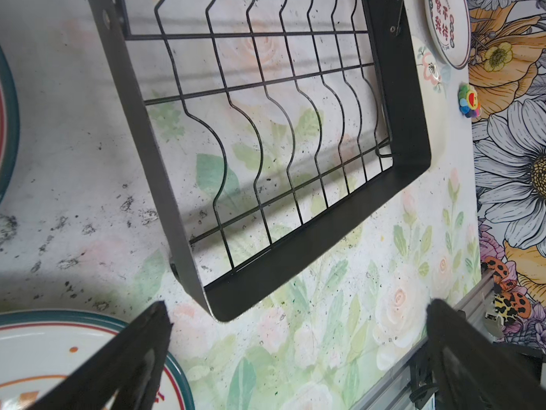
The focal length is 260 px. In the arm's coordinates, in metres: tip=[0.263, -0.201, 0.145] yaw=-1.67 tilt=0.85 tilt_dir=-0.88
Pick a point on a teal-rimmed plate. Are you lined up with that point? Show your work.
Teal-rimmed plate: at (3, 357)
Going straight down, the gripper lands at: (185, 255)
Error right in the picture ≈ -0.089 m
Error up in the picture ≈ -0.038 m
Picture right, in the arm's axes = (cos(yaw), sin(yaw)) = (cos(-1.67), sin(-1.67)) = (-0.099, -0.995)
Picture up, in the arm's axes = (-sin(yaw), cos(yaw)) = (0.995, -0.099)
Move = error right * picture right + error up * picture up = -0.089 * (-0.099, -0.995) + (-0.038) * (0.995, -0.099) = (-0.029, 0.092) m
New position = tip + move = (0.263, -0.201) + (-0.029, 0.092) = (0.234, -0.109) m
Length of the move = sqrt((-0.029)^2 + 0.092^2) = 0.096 m
Lined up (within 0.02 m)? 0.096 >= 0.02, so no
